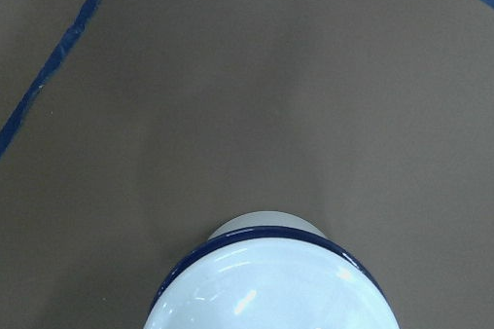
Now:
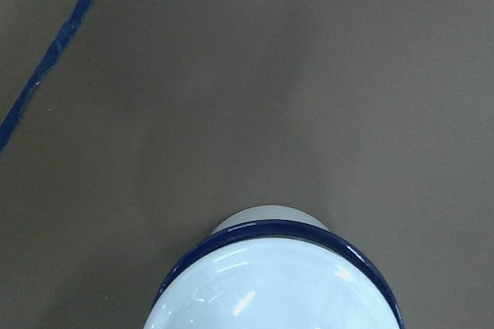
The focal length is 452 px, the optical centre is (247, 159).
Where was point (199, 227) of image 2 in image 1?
[198, 232]
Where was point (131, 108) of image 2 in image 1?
[133, 113]
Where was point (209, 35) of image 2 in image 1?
[211, 43]
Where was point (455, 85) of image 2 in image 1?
[452, 97]
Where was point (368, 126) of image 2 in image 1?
[365, 135]
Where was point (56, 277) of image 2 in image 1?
[55, 279]
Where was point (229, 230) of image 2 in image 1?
[228, 235]
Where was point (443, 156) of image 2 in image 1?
[439, 166]
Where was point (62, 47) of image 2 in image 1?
[66, 51]
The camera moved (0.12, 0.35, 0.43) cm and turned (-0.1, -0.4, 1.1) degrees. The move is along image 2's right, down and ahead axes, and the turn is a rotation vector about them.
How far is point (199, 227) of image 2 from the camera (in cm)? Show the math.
Match in image 1: (198, 232)
Lens distortion: small
Corrected for the turn = (198, 232) rotated by (0.1, 0.4, -1.1) degrees = (203, 232)
Parallax in y = 232 − 227 = 5 px, too small to triangulate
Depth by eye ≈ 28.8 cm
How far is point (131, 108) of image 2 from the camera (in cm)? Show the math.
Match in image 1: (133, 113)
Lens distortion: small
Corrected for the turn = (133, 113) rotated by (0.1, 0.4, -1.1) degrees = (135, 114)
Parallax in y = 114 − 108 = 6 px, too small to triangulate
Depth by eye ≈ 28.8 cm
